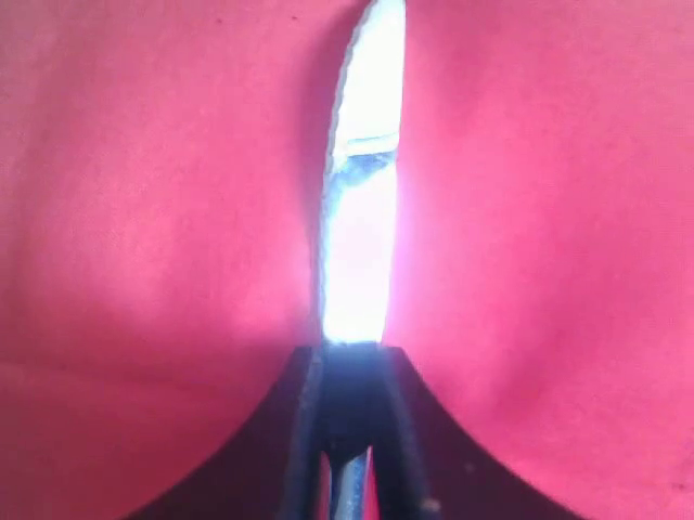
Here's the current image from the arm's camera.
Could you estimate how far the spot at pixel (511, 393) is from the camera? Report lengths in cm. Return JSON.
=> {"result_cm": 12.0}
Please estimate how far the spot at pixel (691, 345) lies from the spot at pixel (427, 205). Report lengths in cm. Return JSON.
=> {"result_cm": 6.6}
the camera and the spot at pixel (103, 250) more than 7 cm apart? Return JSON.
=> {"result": true}
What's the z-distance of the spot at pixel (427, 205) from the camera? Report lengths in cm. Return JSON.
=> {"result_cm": 11.8}
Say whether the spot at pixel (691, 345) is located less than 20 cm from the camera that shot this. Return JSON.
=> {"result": true}
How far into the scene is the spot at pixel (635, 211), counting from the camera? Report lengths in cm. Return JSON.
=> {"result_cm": 12.0}
